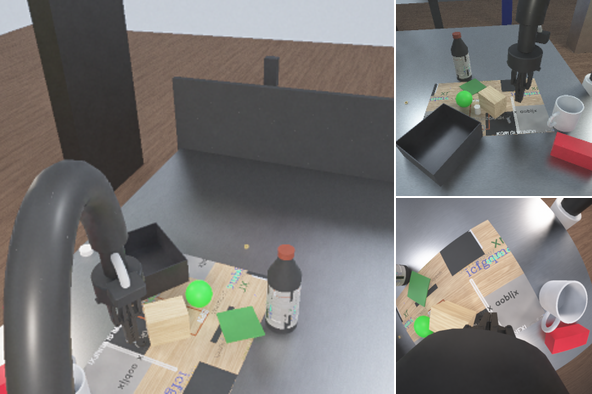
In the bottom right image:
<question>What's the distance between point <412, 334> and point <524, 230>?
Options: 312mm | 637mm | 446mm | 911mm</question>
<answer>446mm</answer>
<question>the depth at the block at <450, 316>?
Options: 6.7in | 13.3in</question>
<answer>6.7in</answer>
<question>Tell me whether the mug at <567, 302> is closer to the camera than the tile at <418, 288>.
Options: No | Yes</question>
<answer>Yes</answer>
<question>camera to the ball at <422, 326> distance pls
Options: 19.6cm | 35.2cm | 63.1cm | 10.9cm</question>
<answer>19.6cm</answer>
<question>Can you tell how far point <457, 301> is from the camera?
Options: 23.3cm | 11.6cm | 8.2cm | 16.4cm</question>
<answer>23.3cm</answer>
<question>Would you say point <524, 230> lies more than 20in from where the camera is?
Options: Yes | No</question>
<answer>No</answer>
